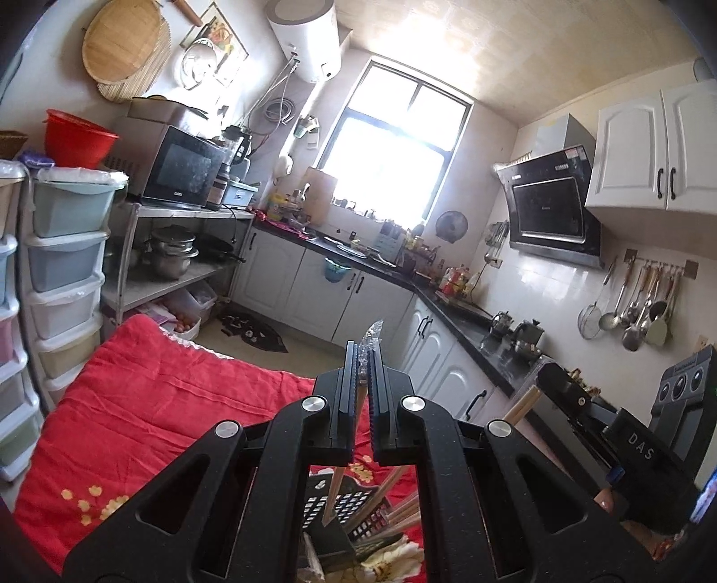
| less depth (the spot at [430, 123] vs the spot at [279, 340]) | the spot at [279, 340] |
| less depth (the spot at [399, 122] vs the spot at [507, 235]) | the spot at [507, 235] |
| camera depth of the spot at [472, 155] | 2.27 metres |
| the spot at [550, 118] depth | 1.67 metres |
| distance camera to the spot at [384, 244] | 2.36 metres |
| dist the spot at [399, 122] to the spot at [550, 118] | 1.46 metres |
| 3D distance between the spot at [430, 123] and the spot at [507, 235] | 1.31 metres |
